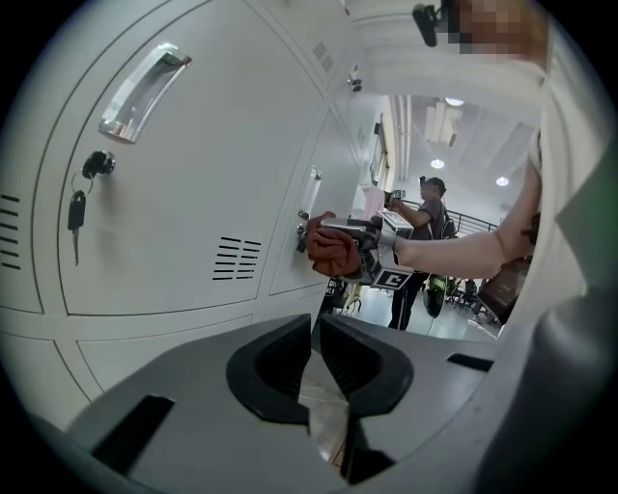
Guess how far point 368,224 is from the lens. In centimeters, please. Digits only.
26.9

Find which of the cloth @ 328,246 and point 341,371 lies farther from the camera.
cloth @ 328,246

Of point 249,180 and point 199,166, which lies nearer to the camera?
point 199,166

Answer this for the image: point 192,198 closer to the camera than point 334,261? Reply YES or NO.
YES

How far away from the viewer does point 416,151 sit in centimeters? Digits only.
318.7

